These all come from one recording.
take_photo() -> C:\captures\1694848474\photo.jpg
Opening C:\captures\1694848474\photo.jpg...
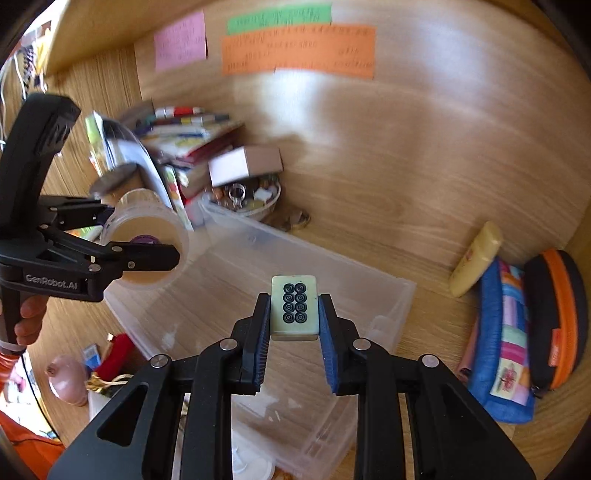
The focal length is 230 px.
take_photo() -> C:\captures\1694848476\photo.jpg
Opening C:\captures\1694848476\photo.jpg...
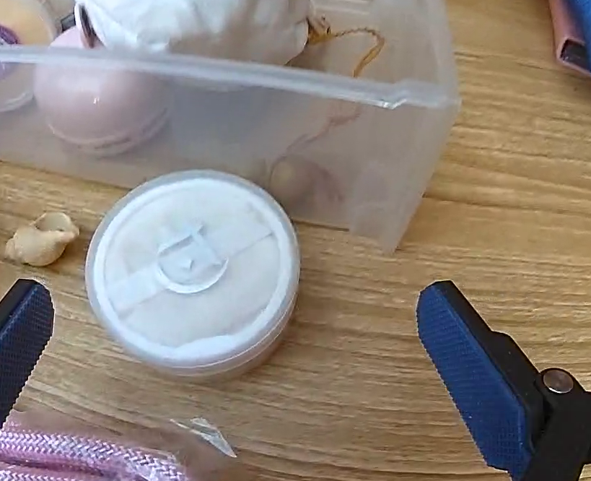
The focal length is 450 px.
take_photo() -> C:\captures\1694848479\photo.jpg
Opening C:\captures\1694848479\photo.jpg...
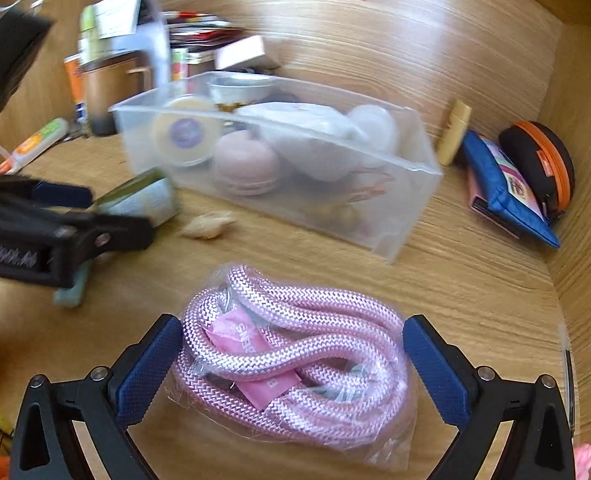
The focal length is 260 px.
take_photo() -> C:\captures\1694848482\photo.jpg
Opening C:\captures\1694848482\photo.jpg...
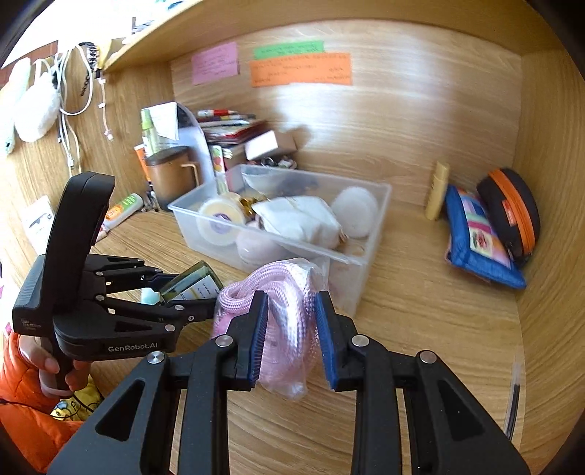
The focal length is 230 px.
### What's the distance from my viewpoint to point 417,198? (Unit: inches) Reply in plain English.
The camera is 14.7 inches from point 417,198.

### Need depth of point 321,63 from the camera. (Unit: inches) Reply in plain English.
It's 12.0 inches away.

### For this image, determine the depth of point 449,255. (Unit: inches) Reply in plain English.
The depth is 10.1 inches.

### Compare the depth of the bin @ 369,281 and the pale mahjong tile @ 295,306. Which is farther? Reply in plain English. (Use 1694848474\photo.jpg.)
My answer is the bin.

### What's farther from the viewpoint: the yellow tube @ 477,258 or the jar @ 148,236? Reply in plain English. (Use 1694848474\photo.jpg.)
Looks like the yellow tube.

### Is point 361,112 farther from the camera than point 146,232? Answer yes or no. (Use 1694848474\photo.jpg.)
yes

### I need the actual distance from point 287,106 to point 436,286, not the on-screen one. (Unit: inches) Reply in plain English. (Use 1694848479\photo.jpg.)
That's roughly 7.5 inches.

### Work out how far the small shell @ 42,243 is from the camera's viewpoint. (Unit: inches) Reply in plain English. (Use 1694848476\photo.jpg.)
I'd say 5.7 inches.

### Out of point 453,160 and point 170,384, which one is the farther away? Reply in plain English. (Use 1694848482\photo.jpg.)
Point 453,160 lies farther out.

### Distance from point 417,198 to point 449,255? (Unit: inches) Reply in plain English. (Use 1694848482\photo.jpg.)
They're about 6.2 inches apart.

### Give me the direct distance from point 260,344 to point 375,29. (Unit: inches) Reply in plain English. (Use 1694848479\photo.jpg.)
I'd say 16.0 inches.

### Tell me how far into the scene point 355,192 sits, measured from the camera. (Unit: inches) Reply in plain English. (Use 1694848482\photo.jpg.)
11.2 inches from the camera.

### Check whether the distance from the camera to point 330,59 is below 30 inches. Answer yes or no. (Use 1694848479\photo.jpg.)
yes

